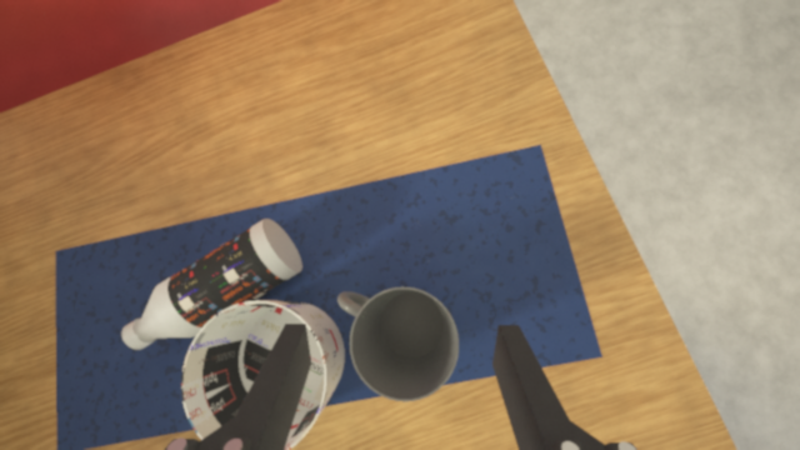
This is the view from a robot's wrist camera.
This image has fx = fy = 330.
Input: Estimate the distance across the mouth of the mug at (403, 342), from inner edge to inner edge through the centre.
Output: about 8.2 centimeters
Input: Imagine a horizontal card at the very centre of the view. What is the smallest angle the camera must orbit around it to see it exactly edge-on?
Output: about 79 degrees
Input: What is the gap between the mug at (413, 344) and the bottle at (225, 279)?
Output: about 6.1 centimeters
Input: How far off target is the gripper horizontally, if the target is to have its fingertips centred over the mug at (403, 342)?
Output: about 2.3 centimeters
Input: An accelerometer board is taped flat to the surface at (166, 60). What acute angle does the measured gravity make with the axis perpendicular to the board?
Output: about 0 degrees
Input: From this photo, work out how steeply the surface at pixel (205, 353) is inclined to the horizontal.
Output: about 86 degrees
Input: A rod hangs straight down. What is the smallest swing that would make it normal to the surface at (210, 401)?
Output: about 86 degrees
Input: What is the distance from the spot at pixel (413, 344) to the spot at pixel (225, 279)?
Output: about 20.2 centimeters
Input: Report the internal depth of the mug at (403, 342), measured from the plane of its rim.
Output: about 10.6 centimeters
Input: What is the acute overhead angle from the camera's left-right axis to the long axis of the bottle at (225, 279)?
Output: about 31 degrees
